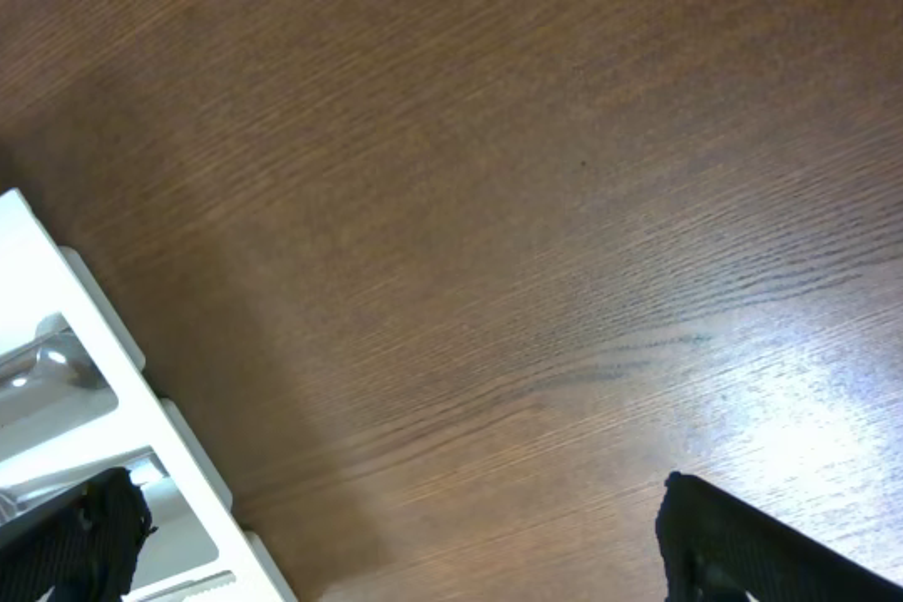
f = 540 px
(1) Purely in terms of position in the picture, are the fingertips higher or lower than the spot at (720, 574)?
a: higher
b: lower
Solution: a: higher
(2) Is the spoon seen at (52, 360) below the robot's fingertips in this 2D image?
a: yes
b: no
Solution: b: no
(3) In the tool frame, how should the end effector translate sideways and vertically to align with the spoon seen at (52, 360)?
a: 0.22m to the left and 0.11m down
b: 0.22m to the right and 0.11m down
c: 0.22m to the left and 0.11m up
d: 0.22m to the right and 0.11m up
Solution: a: 0.22m to the left and 0.11m down
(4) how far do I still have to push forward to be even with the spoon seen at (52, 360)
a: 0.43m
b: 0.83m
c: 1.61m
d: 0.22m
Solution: d: 0.22m
